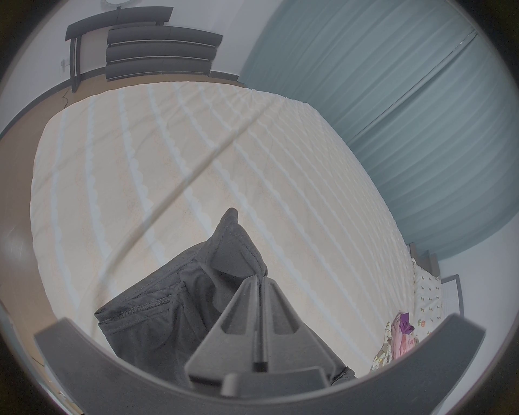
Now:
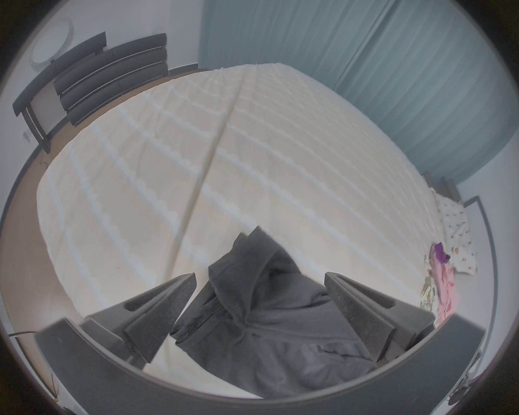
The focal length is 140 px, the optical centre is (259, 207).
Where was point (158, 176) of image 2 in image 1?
[152, 163]
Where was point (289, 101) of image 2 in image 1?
[300, 140]
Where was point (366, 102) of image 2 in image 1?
[373, 164]
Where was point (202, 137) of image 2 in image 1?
[206, 144]
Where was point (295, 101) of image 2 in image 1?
[306, 142]
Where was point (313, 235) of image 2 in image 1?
[273, 272]
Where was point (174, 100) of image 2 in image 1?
[198, 101]
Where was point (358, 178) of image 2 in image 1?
[339, 231]
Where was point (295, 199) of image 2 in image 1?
[268, 232]
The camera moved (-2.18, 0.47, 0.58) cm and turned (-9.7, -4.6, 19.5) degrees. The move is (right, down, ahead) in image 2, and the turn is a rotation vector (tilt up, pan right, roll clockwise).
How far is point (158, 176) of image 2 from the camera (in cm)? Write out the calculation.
Match in image 1: (152, 163)
Lens distortion: too large to triangulate
Depth: about 19.3 cm
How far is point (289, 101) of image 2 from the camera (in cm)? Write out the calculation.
Match in image 1: (300, 140)
Lens distortion: too large to triangulate
Depth: about 41.4 cm
